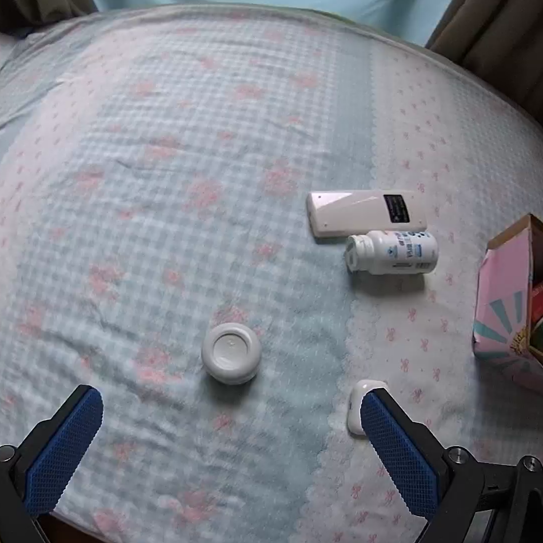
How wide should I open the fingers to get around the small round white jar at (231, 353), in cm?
5.2 centimeters.
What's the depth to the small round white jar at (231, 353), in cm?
27.0 centimeters.
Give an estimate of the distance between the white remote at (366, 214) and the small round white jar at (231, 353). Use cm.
22.1 centimeters.
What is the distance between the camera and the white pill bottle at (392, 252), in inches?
11.3 inches.
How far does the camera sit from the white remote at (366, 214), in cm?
32.4 centimeters.
